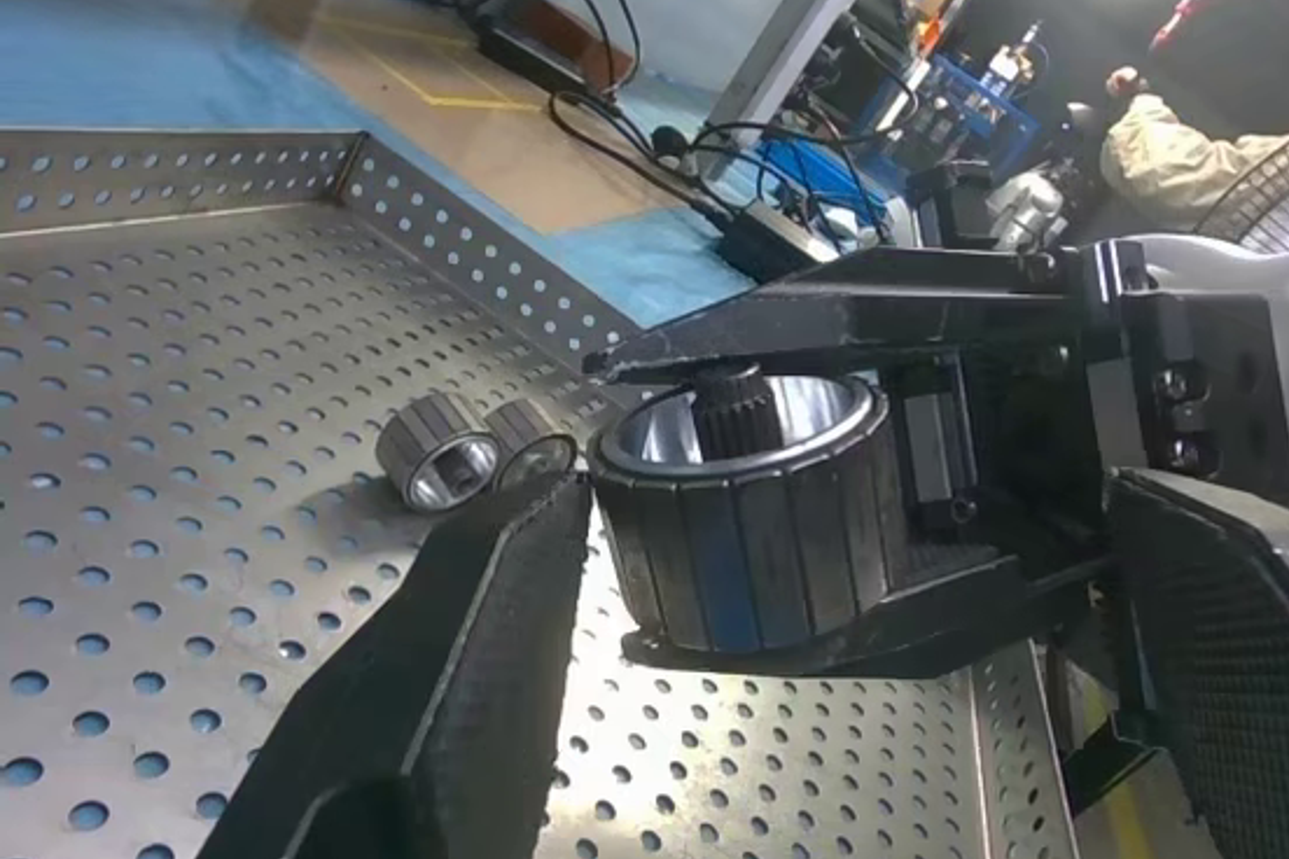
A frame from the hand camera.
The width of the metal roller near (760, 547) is 33 millimeters.
